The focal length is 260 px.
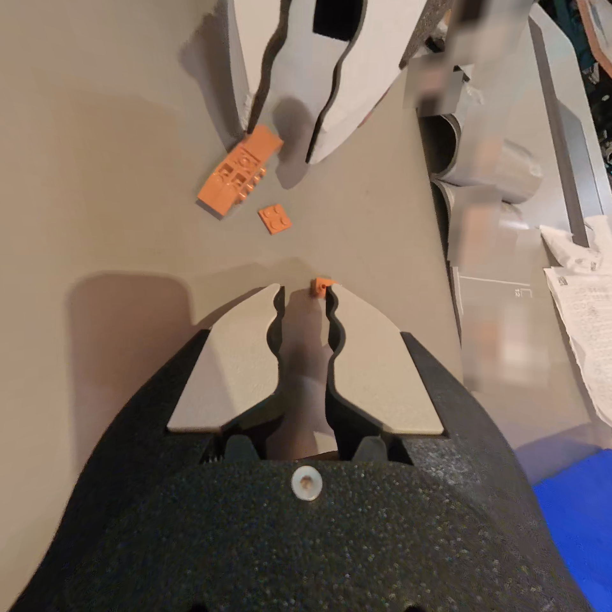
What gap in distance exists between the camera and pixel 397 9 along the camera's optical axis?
10.4 cm

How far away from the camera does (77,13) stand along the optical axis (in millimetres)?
140

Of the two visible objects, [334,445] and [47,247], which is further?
[334,445]

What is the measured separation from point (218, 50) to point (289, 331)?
19.6cm

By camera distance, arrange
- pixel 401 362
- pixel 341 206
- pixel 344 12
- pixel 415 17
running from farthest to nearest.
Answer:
pixel 341 206 > pixel 344 12 > pixel 415 17 > pixel 401 362

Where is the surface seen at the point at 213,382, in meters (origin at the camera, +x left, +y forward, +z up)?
(0.027, 0.074, -0.022)

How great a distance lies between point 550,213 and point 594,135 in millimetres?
355

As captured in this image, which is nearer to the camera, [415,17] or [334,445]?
[415,17]

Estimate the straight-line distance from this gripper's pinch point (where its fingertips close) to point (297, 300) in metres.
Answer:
0.02

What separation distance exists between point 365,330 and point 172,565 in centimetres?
7.7

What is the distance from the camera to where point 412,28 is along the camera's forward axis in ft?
0.35

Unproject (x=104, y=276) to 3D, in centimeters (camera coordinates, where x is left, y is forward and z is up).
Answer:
(9.4, 12.0, 1.4)

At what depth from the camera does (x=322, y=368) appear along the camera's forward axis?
6.16 inches

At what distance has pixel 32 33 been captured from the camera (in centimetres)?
12.9

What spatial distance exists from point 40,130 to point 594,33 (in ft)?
8.68

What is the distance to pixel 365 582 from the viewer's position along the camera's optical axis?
0.04 meters

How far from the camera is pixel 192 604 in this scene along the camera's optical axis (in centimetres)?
3.7

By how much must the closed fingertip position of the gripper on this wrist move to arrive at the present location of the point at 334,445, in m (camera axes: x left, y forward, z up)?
(-0.017, 0.005, -0.090)

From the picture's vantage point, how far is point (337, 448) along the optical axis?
0.489 ft

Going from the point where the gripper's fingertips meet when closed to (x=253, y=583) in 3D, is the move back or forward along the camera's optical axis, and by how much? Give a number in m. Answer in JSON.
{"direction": "back", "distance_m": 0.106}

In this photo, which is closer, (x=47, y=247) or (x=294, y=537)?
(x=294, y=537)

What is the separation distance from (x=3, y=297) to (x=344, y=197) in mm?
193

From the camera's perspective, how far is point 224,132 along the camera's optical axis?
0.16m

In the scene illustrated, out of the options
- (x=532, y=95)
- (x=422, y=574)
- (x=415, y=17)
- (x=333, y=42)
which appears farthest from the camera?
(x=532, y=95)

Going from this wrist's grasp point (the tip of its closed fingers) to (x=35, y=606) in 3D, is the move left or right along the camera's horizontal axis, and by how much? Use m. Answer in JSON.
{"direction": "left", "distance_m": 0.041}

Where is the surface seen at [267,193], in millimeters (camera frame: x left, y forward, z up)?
(25, 167, 73)

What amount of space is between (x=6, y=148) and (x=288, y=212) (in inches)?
5.30
